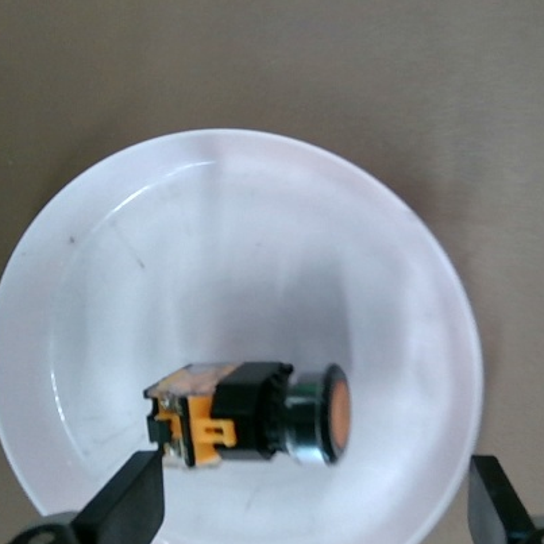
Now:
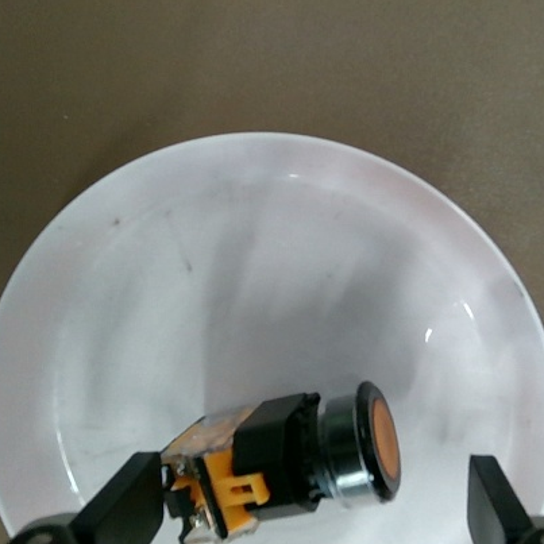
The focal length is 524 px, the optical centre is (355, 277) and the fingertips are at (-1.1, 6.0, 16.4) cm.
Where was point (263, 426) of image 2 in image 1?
[241, 384]
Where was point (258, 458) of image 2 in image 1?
[233, 409]
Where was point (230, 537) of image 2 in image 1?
[196, 468]
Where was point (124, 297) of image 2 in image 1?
[94, 302]
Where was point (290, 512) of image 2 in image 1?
[250, 457]
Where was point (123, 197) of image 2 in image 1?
[71, 216]
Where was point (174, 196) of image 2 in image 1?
[115, 206]
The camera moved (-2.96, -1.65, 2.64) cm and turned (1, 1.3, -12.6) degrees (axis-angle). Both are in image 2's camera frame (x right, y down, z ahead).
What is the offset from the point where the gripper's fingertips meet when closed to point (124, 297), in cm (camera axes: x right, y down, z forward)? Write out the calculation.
In image 1: (94, 302)
Lens distortion: small
With the camera's turn undone = (94, 302) rotated by (-1, -1.3, 12.6) degrees = (79, 252)
Shift in x = 79 - 124 = -45 px
Pixels from centre = 79 - 355 = -276 px
Depth = (focal length * move right - pixels from centre * move ahead) / shift = (524 * (-2.96) - (-276) * 2.64) / (-45) = (-1551.04 - (-728.64)) / (-45) = -822.4 / (-45) = 18.3 cm
Right of the camera = (x - centre x) * depth / focal length = (124 - 355) * 18.3 / 524 = -8.1 cm
Down from the camera = (y - centre y) * depth / focal length = (297 - 277) * 18.3 / 524 = 0.7 cm
Offset = (right, down, depth) - fingertips = (-8.1, 0.7, 18.3) - (-1.1, 6.0, 16.4) = (-7.0, -5.3, 1.9) cm
Between the fingers? no
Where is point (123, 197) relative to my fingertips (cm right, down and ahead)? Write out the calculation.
In image 1: (71, 216)
Lens distortion: small
With the camera's turn undone = (71, 216) rotated by (-1, -1.3, 12.6) degrees = (76, 162)
Shift in x = 76 - 123 = -47 px
Pixels from centre = 76 - 355 = -279 px
Depth = (focal length * move right - pixels from centre * move ahead) / shift = (524 * (-2.96) - (-279) * 2.64) / (-47) = (-1551.04 - (-736.56)) / (-47) = -814.48 / (-47) = 17.3 cm
Right of the camera = (x - centre x) * depth / focal length = (123 - 355) * 17.3 / 524 = -7.7 cm
Down from the camera = (y - centre y) * depth / focal length = (197 - 277) * 17.3 / 524 = -2.6 cm
Offset = (right, down, depth) - fingertips = (-7.7, -2.6, 17.3) - (-1.1, 6.0, 16.4) = (-6.6, -8.6, 0.9) cm
Between the fingers? no
